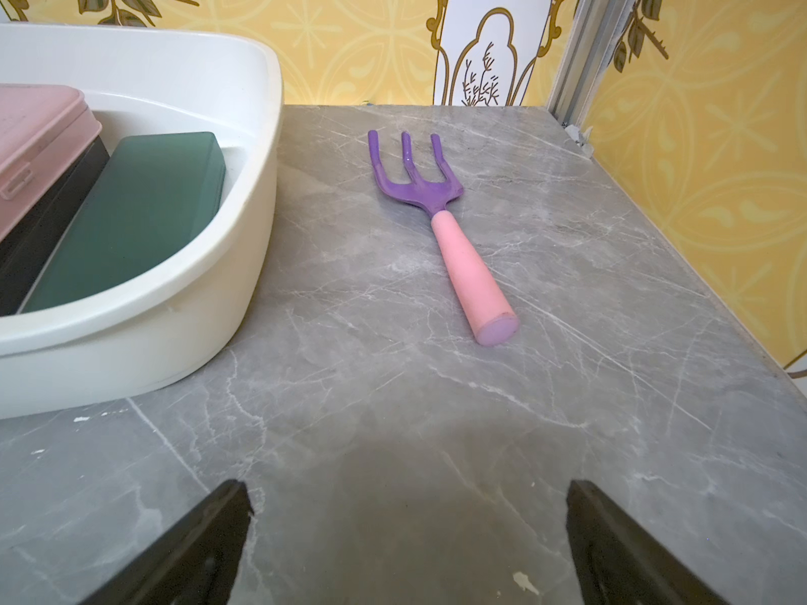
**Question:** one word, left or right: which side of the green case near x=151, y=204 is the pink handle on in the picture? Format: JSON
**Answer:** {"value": "right"}

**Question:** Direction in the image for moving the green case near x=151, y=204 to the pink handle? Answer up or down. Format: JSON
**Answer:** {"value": "down"}

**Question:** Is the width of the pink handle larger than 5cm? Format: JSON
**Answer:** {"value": false}

